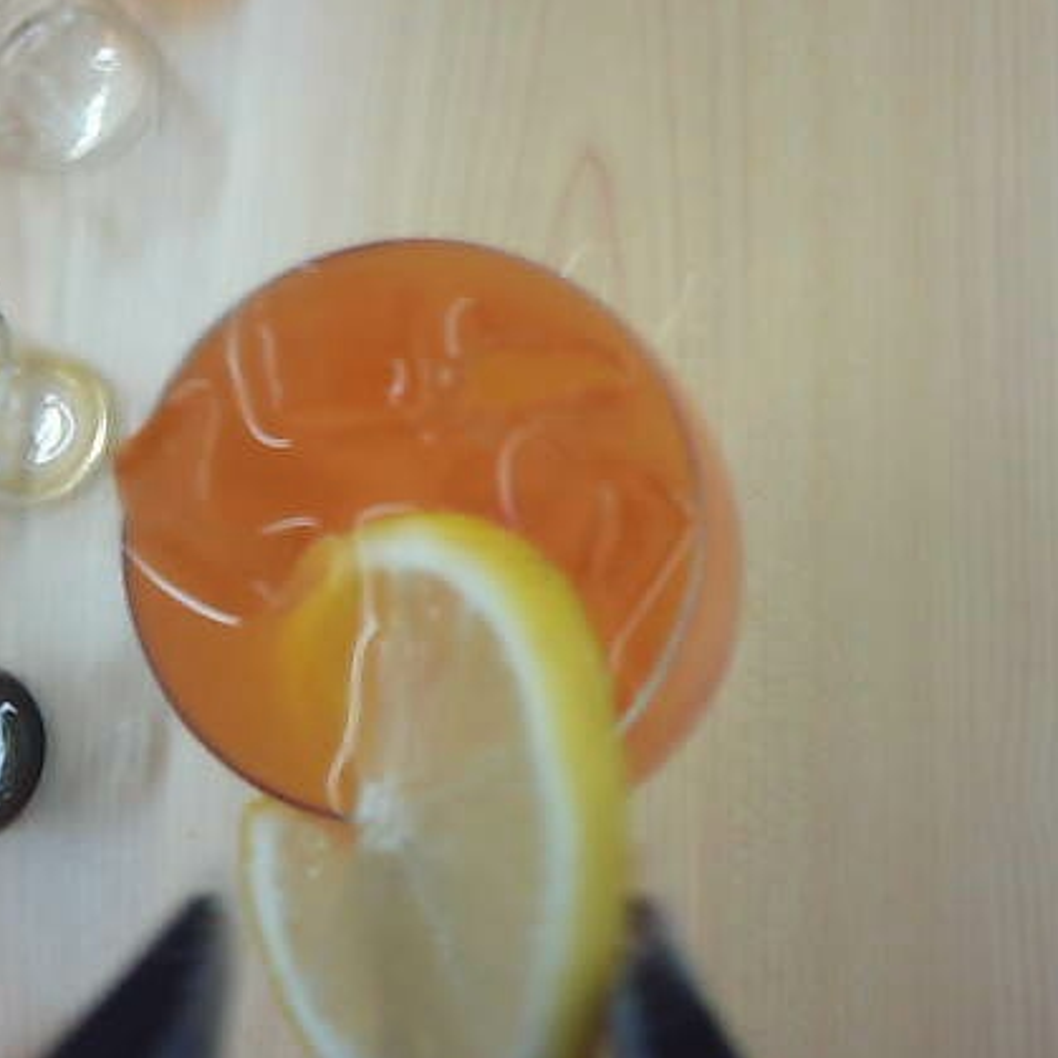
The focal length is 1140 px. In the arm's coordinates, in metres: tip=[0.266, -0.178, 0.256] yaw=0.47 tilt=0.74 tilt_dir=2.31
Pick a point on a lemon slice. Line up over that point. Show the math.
Lemon slice: at (440, 837)
Going straight down, the gripper lands at: (477, 907)
Offset right in the image ≈ -0.004 m
Offset up in the image ≈ 0.007 m
Image right, in the arm's axes = (cos(yaw), sin(yaw)) = (cos(0.47), sin(0.47)) = (0.892, 0.453)
Image up, in the arm's axes = (-sin(yaw), cos(yaw)) = (-0.453, 0.892)
Move = offset right × image right + offset up × image up = -0.004 × (0.892, 0.453) + 0.007 × (-0.453, 0.892) = (-0.007, 0.004) m
Goal = tip + move = (0.266, -0.178) + (-0.007, 0.004) = (0.259, -0.174) m
Length of the move = √((-0.007)² + 0.004²) = 0.008 m
Lined up before moving (within 0.02 m)? 0.008 < 0.02, so yes
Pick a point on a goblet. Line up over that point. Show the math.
Goblet: at (430, 455)
Going straight down, the gripper lands at: (477, 907)
Offset right in the image ≈ -0.006 m
Offset up in the image ≈ 0.044 m
Image right, in the arm's axes = (cos(yaw), sin(yaw)) = (cos(0.47), sin(0.47)) = (0.892, 0.453)
Image up, in the arm's axes = (-sin(yaw), cos(yaw)) = (-0.453, 0.892)
Move = offset right × image right + offset up × image up = -0.006 × (0.892, 0.453) + 0.044 × (-0.453, 0.892) = (-0.025, 0.037) m
Goal = tip + move = (0.266, -0.178) + (-0.025, 0.037) = (0.241, -0.141) m
Length of the move = √((-0.025)² + 0.037²) = 0.045 m
Lined up before moving (within 0.02 m)? 0.045 ≥ 0.02, so no
